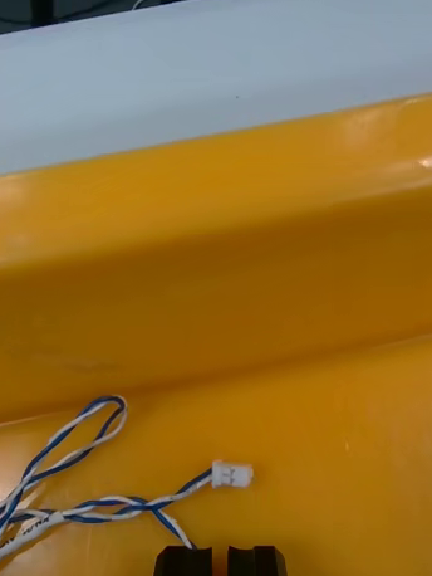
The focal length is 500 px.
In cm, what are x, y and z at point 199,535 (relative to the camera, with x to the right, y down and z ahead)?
(-0.4, 5.6, 10.8)

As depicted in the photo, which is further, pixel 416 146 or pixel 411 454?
pixel 411 454

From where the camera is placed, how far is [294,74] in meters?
0.17

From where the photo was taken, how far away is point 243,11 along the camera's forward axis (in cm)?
17.7

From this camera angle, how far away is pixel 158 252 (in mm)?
69

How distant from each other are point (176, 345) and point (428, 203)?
52 millimetres

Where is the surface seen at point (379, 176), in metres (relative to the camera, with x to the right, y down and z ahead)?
(0.022, -0.015, 0.068)

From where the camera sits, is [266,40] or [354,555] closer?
[354,555]

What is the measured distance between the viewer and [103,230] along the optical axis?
66mm

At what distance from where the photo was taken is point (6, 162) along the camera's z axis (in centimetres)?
15.5

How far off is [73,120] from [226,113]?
4.9 cm

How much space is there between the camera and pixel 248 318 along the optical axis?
0.09 m

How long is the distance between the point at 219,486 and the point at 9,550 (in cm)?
5.0

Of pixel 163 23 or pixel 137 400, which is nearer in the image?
pixel 137 400

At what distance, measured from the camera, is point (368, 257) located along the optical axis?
0.269 ft

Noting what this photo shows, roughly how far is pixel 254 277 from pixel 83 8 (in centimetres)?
138.5

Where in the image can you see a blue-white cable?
(47, 520)

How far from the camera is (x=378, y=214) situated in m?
0.07
